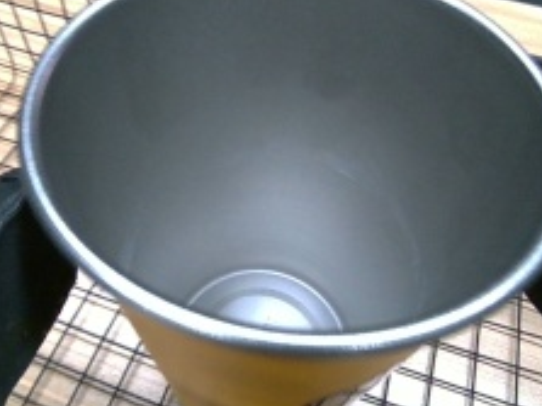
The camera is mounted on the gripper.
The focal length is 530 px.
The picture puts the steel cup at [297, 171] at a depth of 0.14m.
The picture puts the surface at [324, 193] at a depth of 0.14m.
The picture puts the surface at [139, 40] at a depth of 0.10m.
